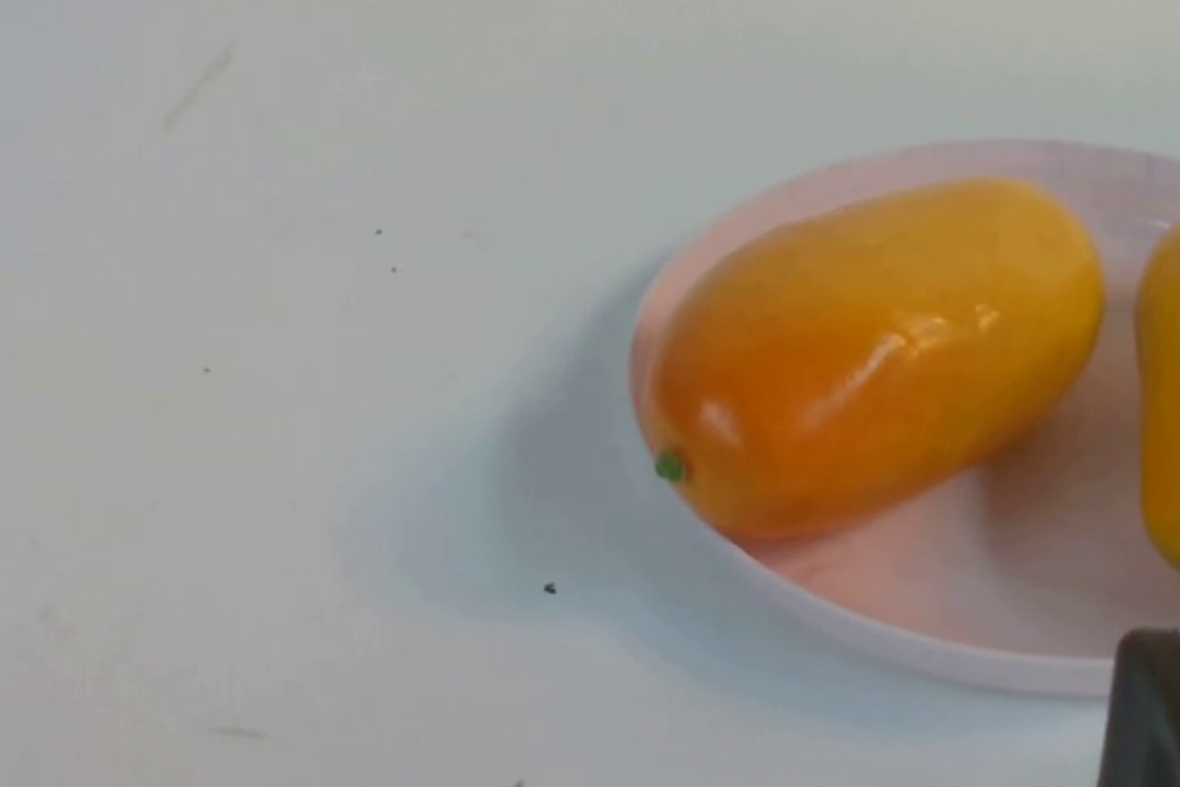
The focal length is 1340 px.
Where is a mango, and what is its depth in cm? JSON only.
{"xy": [861, 352], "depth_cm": 26.0}
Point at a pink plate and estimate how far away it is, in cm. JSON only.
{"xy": [1005, 579], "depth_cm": 28.3}
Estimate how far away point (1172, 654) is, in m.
0.105
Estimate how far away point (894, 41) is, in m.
0.466
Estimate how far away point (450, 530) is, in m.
0.310
